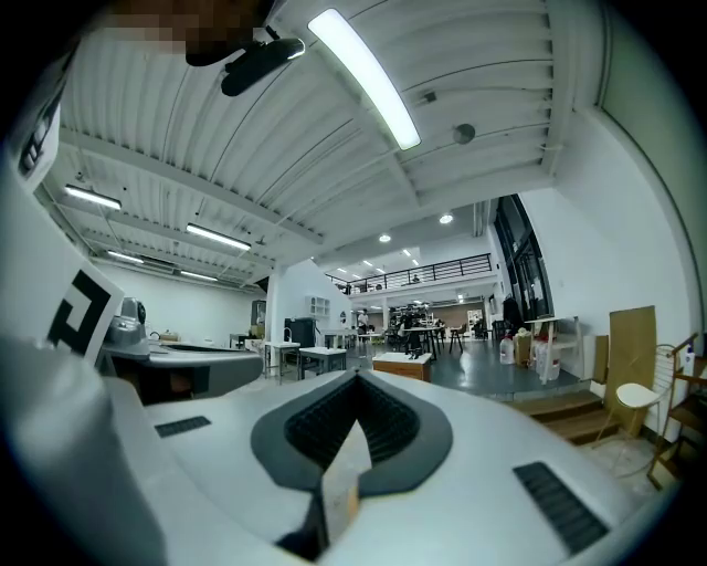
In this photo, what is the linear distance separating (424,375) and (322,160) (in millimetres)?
2608

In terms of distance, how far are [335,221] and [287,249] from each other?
5.110ft

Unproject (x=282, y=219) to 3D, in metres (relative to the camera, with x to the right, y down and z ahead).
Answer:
(-1.127, -1.014, 2.320)

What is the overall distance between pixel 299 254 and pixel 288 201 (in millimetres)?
1517

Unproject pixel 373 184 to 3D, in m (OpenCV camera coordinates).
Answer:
(0.233, -1.355, 2.009)

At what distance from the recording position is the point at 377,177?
1896mm

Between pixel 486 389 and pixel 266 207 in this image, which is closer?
pixel 486 389

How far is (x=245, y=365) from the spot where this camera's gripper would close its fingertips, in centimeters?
8.9

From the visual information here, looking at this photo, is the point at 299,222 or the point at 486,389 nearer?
the point at 486,389

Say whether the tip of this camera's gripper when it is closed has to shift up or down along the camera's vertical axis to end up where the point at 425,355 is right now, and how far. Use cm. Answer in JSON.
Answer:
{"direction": "down", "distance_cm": 77.7}

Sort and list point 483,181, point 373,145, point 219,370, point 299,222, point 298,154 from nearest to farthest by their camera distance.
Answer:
point 219,370 < point 373,145 < point 298,154 < point 483,181 < point 299,222

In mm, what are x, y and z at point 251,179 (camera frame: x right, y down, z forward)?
(-1347, -1366, 1722)

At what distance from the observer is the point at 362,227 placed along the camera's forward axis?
2675 mm

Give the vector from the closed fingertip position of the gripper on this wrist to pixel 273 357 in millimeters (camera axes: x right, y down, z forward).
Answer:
(-1908, 1600, 3351)

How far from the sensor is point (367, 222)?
2.63 meters

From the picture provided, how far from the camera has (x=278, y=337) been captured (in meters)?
3.64

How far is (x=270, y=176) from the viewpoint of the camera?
5.674 ft

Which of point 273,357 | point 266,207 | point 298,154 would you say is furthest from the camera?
point 273,357

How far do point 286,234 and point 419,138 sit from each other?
278.3 cm

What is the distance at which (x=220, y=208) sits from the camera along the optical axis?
2.10 m

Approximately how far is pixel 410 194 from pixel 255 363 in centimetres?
237.6

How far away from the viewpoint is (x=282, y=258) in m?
4.01

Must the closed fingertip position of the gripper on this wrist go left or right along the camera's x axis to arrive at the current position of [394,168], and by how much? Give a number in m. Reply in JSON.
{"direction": "right", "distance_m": 0.430}

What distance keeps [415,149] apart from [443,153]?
336 millimetres

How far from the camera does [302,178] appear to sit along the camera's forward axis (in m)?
1.84

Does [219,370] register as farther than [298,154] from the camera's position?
No

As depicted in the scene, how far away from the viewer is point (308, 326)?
3.80 m
